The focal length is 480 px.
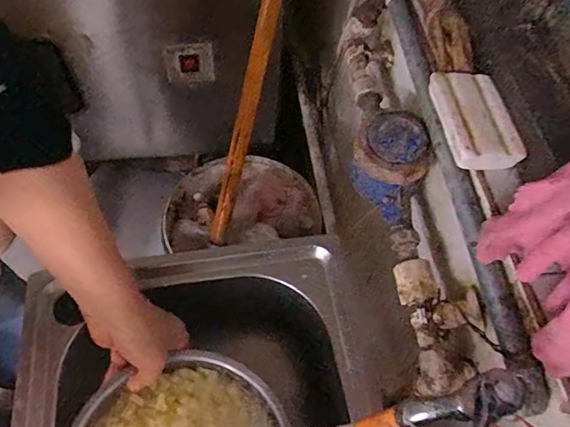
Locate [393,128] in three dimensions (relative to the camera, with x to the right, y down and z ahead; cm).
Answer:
(11.6, -9.1, 50.8)

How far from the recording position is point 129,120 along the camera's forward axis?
3.086ft

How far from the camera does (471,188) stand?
1.430 feet

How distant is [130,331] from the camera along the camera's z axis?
1.488 ft

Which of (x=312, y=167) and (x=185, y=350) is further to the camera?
(x=312, y=167)

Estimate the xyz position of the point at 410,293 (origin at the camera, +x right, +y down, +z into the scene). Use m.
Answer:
(0.125, 0.079, 0.472)

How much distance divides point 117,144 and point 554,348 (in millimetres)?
862

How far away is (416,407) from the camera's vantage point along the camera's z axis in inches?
13.39

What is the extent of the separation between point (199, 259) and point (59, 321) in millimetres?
158

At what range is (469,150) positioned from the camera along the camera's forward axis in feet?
1.386

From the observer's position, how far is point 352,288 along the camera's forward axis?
523 mm

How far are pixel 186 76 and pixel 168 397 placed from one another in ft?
1.822

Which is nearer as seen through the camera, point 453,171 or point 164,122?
point 453,171

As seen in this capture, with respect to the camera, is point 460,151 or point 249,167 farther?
point 249,167

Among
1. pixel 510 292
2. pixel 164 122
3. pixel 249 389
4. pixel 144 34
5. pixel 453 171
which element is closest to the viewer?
pixel 510 292

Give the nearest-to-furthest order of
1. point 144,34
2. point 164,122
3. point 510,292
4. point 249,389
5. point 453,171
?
point 510,292
point 453,171
point 249,389
point 144,34
point 164,122

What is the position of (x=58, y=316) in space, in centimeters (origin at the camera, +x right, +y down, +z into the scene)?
(-23.8, 10.9, 50.1)

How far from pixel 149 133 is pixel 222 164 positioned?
0.535 feet

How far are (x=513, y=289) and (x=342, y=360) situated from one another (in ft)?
0.627

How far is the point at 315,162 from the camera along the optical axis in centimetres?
94.9

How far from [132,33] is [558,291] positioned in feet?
2.437

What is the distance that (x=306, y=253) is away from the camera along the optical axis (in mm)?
555

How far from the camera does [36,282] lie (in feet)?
1.681
